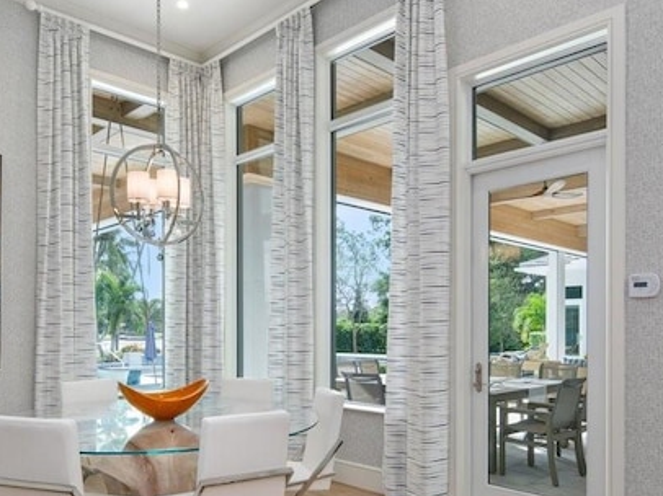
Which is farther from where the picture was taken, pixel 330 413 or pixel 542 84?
pixel 542 84

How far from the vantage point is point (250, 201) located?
5.79m

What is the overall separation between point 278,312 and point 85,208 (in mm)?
1867

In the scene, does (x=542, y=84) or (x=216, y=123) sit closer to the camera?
(x=542, y=84)

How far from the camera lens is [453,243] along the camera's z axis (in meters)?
3.95

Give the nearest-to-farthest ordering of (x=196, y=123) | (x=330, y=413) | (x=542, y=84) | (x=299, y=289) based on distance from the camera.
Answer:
1. (x=330, y=413)
2. (x=542, y=84)
3. (x=299, y=289)
4. (x=196, y=123)

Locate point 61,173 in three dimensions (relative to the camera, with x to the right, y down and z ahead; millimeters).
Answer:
(-2236, -611, 4765)

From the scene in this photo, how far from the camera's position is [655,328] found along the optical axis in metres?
3.07

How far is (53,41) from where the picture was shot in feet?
16.0

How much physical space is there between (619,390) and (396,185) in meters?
1.91

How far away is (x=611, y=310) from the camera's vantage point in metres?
3.23

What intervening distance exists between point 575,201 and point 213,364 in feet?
11.2

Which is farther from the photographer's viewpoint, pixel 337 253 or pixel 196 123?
pixel 196 123

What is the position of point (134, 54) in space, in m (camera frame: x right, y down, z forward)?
(-1.85, -1.80, 5.55)

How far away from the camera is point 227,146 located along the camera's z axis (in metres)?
5.90

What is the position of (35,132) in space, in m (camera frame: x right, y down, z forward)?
(-2.45, -0.95, 4.78)

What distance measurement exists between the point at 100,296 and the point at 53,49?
6.95ft

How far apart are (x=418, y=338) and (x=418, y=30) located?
204 centimetres

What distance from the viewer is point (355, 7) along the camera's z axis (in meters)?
4.72

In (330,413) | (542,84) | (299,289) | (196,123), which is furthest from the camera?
(196,123)

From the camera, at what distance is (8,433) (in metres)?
2.06

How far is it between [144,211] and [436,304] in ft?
6.25

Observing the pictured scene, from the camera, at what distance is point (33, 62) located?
190 inches
